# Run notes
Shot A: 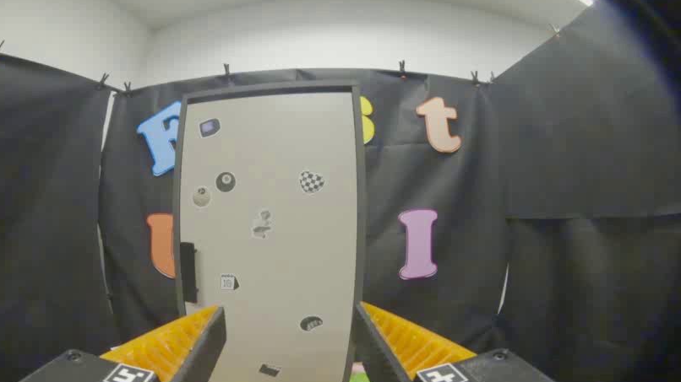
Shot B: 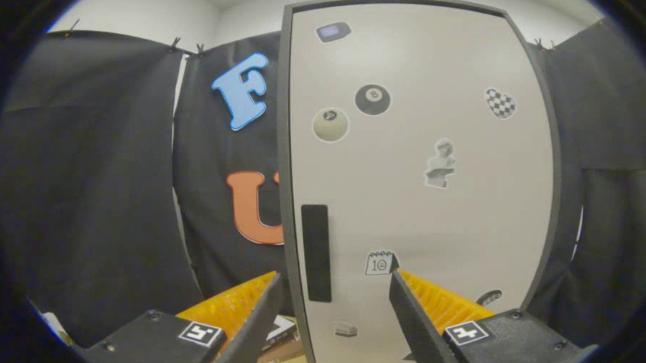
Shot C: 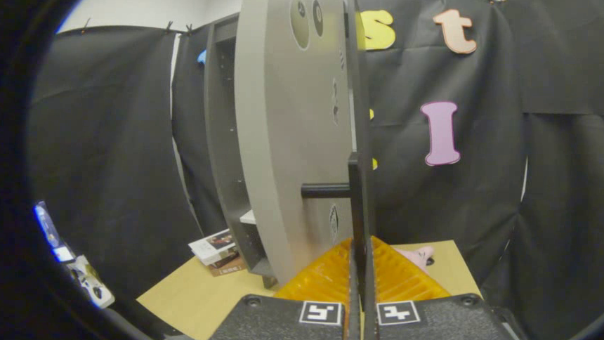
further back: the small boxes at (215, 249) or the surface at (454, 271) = small boxes at (215, 249)
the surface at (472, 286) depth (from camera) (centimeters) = 20.9
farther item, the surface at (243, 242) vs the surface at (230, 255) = surface at (230, 255)
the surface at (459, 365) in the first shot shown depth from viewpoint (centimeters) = 6.8
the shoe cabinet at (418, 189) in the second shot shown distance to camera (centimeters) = 26.8
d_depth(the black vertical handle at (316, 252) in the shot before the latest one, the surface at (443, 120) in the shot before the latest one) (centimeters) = 4.6
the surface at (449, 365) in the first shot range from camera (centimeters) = 7.0
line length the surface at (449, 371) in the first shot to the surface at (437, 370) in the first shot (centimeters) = 0.4
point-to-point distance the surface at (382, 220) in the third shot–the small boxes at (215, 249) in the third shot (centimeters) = 33.7
